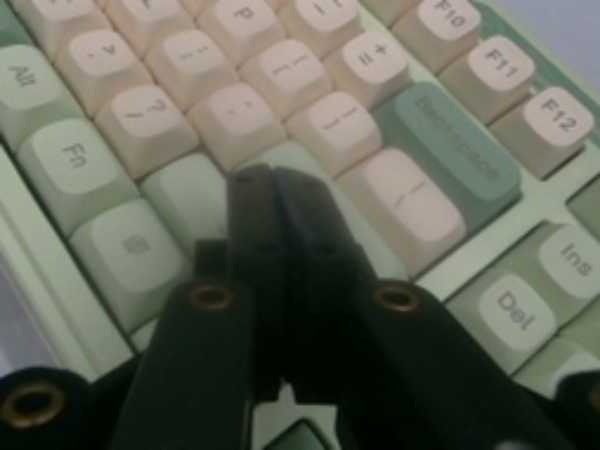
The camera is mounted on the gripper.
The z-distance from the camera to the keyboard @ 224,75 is 4.9 inches.
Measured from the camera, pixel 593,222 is 5.3 inches away.
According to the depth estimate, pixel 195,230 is 4.1 inches from the camera.
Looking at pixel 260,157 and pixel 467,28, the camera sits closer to pixel 260,157.
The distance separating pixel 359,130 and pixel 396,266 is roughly 1.3 inches.
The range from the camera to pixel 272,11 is 5.5 inches.
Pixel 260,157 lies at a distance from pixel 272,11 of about 1.8 inches.
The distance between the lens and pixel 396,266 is 4.6 inches.
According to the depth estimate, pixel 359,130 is 5.0 inches from the camera.
